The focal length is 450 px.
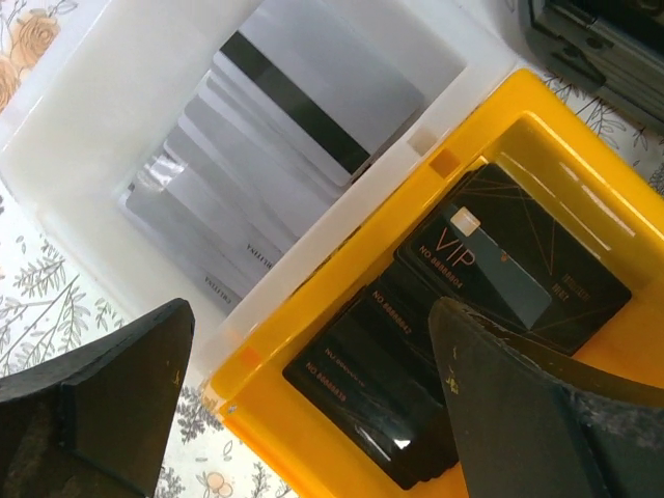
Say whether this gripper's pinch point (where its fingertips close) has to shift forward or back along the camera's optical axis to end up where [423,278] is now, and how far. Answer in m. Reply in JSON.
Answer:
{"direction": "forward", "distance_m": 0.058}

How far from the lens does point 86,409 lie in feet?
0.26

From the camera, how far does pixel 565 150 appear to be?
132 mm

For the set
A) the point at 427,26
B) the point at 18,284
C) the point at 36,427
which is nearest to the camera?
the point at 36,427

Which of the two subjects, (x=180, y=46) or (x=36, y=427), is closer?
(x=36, y=427)

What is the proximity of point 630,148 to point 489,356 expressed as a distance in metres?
0.15

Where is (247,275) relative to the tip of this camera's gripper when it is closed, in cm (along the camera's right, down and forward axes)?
(-3.5, -0.7, 7.4)

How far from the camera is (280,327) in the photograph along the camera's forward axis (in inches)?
5.78

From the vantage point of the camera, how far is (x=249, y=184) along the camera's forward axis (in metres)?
0.22

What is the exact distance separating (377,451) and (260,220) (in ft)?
0.42

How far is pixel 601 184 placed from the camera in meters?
0.13

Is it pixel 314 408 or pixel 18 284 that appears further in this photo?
pixel 18 284

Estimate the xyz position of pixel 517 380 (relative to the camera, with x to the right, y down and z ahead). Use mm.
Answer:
(36, 25, 88)

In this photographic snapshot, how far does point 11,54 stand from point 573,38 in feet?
0.90

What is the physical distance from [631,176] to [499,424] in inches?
3.27

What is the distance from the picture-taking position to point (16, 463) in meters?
0.06

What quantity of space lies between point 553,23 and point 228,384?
171mm

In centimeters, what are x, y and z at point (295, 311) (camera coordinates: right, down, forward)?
(-1.2, 2.0, 14.6)

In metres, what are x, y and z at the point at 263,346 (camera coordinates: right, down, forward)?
(-0.023, 0.032, 0.148)

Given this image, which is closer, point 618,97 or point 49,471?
point 49,471

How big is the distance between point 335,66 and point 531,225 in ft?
0.38

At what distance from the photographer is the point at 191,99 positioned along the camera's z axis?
22.5 centimetres

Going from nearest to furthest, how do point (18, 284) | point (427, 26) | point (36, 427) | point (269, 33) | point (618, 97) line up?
point (36, 427)
point (427, 26)
point (618, 97)
point (269, 33)
point (18, 284)

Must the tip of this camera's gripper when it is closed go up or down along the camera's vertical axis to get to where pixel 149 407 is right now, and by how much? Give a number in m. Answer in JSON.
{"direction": "down", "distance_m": 0.019}

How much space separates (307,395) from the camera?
220 millimetres

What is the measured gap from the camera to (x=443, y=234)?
203 millimetres

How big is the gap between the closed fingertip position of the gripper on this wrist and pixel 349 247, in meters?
0.03
